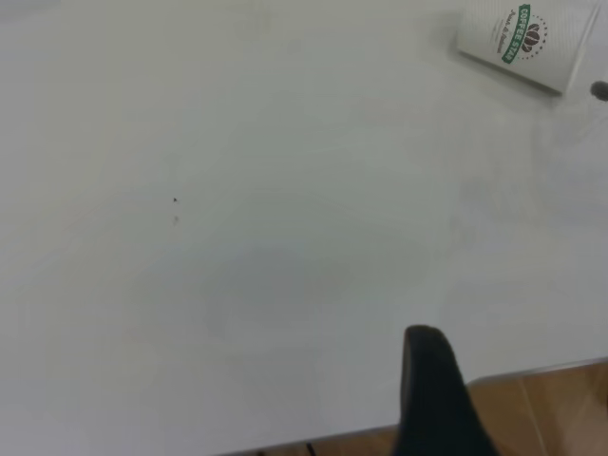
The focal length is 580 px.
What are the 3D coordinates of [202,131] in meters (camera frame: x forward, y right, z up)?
(0.587, -0.108, 0.104)

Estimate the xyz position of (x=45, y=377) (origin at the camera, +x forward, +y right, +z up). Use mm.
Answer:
(479, -216, -117)

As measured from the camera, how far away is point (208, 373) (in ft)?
1.572

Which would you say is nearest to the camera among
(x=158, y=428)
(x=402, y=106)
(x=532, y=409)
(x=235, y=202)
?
(x=158, y=428)

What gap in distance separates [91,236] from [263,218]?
0.157m

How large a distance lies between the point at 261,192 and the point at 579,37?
0.323 meters

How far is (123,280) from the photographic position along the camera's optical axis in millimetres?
516

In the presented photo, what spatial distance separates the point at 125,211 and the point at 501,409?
3.806ft

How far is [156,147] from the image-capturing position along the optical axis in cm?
57.9

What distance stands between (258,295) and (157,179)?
0.518ft

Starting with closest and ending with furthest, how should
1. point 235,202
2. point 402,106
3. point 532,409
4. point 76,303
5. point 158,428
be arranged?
1. point 158,428
2. point 76,303
3. point 235,202
4. point 402,106
5. point 532,409

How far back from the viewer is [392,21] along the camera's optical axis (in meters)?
0.650

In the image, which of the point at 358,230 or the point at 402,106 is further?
the point at 402,106

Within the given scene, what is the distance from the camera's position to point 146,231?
538 mm

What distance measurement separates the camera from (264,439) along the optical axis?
457 millimetres

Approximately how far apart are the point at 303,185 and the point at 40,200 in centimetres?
24.8

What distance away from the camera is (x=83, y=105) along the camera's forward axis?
1.976ft

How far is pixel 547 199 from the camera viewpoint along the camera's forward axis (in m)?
0.548

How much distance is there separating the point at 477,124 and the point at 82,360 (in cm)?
42.8

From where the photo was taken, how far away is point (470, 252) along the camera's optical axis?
1.722ft

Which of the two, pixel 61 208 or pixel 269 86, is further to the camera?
pixel 269 86

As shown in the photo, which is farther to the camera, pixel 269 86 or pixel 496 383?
pixel 269 86

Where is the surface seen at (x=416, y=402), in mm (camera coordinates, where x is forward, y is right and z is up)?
(94, 17, -27)
